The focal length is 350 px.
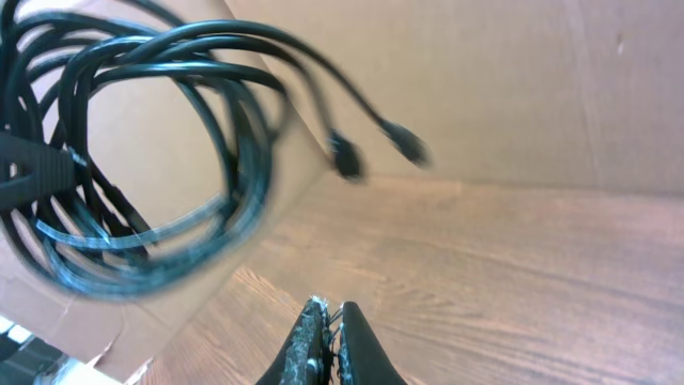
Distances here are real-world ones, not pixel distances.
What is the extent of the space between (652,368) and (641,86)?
30.5 centimetres

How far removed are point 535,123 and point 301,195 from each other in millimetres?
698

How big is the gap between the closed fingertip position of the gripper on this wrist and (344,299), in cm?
57.6

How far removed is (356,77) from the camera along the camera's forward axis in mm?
699

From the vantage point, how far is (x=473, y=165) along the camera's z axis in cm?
66.1

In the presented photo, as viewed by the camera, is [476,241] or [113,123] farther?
[113,123]

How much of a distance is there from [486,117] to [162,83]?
0.717 m

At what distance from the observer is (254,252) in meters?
0.961

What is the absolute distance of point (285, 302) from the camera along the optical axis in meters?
0.734

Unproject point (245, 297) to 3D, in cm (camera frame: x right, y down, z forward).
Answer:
(-22.4, 25.6, 82.8)

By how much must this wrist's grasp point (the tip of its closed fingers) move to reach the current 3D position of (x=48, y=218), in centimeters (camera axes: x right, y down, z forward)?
(-12.3, -2.3, 5.2)

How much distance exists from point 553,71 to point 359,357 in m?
0.507

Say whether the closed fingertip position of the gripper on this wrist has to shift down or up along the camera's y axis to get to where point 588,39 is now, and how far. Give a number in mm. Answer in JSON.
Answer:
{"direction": "up", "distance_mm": 210}

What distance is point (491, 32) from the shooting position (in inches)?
18.24

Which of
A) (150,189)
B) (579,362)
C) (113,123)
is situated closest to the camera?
(579,362)

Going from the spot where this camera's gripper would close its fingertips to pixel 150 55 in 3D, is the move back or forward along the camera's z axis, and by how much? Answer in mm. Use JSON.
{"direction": "forward", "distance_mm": 21}

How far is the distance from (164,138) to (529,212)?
2.597 feet

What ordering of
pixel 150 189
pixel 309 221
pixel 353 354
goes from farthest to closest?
pixel 309 221 → pixel 150 189 → pixel 353 354

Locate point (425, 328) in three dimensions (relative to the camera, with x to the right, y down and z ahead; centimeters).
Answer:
(12.9, 20.4, 51.1)

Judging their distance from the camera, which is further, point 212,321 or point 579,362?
point 212,321

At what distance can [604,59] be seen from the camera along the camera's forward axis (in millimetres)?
402

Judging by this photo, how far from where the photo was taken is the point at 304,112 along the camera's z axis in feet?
3.119

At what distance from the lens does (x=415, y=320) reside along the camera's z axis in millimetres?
532

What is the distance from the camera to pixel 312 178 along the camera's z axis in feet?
3.603

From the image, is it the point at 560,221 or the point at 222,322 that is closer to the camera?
the point at 560,221

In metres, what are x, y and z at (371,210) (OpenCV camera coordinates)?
(0.076, 0.045, 0.811)

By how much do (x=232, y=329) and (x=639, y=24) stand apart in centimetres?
83.6
